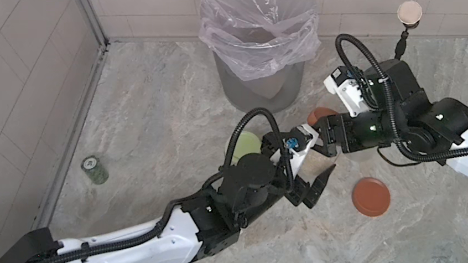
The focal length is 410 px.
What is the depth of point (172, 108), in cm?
106.4
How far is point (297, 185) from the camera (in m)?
0.673
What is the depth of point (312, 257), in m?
0.830
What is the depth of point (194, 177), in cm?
94.3
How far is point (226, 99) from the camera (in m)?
1.079
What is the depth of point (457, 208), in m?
0.895
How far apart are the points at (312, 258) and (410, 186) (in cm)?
27.8
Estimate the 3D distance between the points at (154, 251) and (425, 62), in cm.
92.1
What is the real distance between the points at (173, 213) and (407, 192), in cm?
57.0
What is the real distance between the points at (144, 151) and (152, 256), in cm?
50.5
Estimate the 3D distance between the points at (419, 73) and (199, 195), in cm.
75.6
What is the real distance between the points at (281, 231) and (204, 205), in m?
0.316
